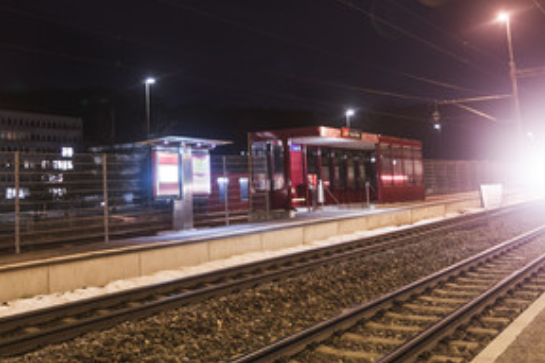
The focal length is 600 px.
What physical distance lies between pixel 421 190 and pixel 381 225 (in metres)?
10.6

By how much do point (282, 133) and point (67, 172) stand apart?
10.2 m

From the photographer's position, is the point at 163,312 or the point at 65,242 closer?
the point at 163,312

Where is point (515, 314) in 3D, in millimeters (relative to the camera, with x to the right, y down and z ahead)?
(3229, 1753, 8570)

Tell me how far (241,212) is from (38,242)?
8.01 m

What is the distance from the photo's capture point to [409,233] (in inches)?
752

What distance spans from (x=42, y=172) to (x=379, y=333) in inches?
348

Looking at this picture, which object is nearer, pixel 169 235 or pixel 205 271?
pixel 205 271

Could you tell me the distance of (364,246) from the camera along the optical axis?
16081mm

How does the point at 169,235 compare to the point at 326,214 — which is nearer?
the point at 169,235

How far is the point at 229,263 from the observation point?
13.7 meters

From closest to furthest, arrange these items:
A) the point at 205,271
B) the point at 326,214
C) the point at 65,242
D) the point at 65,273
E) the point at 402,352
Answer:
the point at 402,352 < the point at 65,273 < the point at 205,271 < the point at 65,242 < the point at 326,214

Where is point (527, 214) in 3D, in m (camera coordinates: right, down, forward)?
(11.57, 1.42, 28.82)

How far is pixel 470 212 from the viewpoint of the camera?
2884cm

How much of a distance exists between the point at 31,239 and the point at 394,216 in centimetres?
1304

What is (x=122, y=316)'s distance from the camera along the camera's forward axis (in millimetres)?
8339

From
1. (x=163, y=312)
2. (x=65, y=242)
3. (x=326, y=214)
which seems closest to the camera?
(x=163, y=312)

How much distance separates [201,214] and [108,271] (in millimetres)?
7548

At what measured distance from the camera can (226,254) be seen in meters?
14.7

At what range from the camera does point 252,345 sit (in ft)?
23.5

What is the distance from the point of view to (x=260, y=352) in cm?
631

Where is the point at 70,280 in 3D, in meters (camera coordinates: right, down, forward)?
(-3.64, 1.77, 10.88)

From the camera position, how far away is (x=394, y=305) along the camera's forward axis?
30.3 feet
